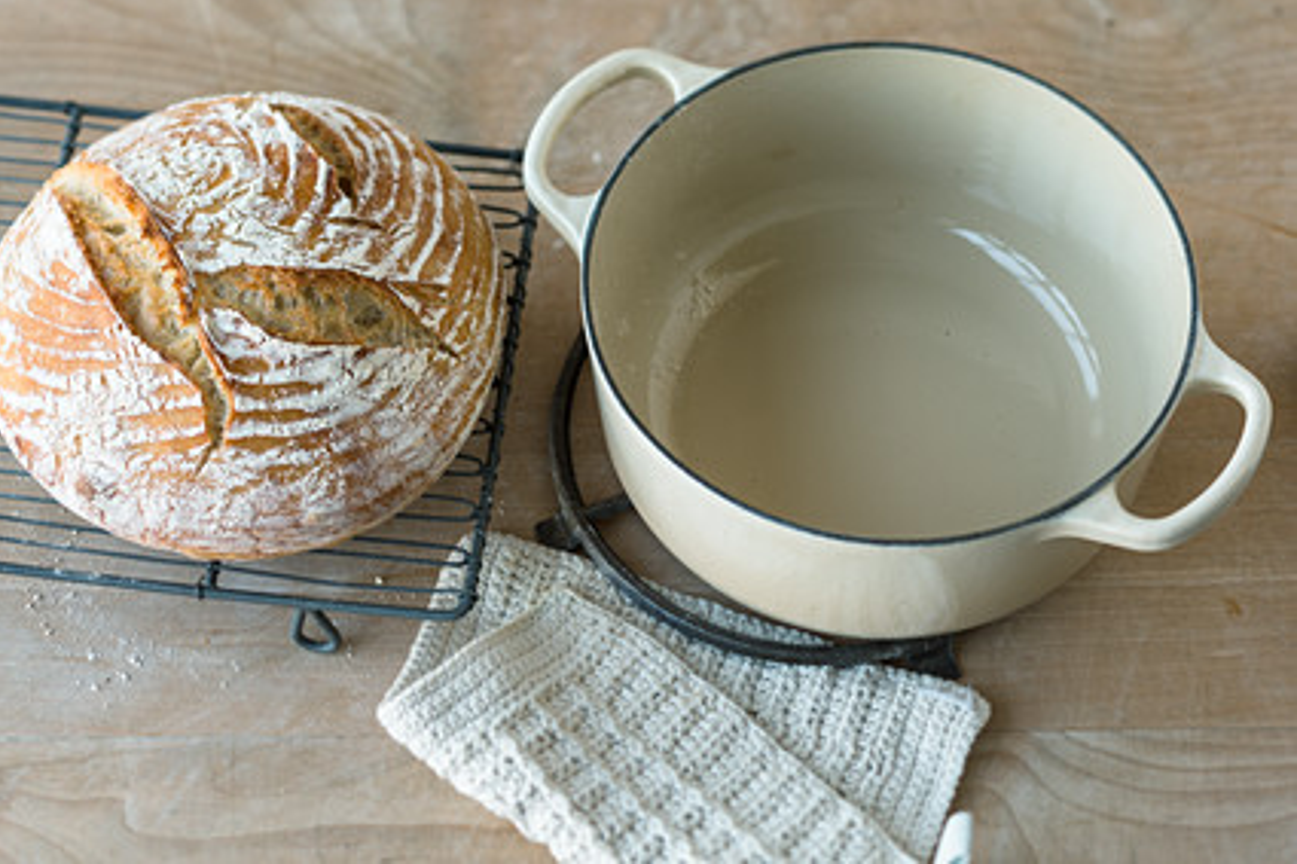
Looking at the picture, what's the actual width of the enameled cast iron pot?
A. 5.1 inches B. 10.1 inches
B

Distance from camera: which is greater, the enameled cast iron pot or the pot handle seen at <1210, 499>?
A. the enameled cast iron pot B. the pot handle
A

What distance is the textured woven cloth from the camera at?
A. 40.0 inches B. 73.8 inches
A

